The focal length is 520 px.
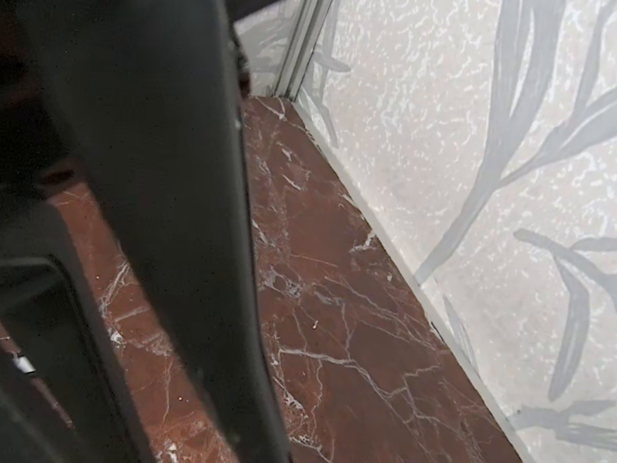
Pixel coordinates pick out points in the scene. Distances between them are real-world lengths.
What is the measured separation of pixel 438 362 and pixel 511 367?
0.275 ft

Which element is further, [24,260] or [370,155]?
[370,155]

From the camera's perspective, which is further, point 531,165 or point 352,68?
point 352,68

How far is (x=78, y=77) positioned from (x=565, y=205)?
0.55 meters

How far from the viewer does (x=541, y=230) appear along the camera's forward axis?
0.56m

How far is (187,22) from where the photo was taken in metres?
0.06

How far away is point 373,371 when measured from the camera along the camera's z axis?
530 mm

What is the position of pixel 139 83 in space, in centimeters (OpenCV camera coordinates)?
(-1.8, -1.4, 5.7)

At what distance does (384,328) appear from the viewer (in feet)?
1.90

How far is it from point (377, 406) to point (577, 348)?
0.688ft

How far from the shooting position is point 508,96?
58.7 cm

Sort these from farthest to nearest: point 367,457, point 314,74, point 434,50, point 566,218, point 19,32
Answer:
point 314,74, point 434,50, point 566,218, point 367,457, point 19,32

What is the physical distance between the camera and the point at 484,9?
61.1cm

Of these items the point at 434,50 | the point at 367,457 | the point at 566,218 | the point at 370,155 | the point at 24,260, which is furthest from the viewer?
the point at 370,155

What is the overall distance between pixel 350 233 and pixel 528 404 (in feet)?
0.93

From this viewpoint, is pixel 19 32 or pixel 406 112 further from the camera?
pixel 406 112

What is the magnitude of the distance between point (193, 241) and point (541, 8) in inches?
23.05

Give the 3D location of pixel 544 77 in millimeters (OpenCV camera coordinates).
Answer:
(234, -138, 553)

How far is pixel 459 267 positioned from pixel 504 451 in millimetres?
208

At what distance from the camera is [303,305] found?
1.831ft

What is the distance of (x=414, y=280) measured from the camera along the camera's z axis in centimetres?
69.2

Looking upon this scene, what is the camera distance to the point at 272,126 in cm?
78.5

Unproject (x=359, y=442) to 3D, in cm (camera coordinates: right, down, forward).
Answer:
(4.7, 18.5, 46.2)
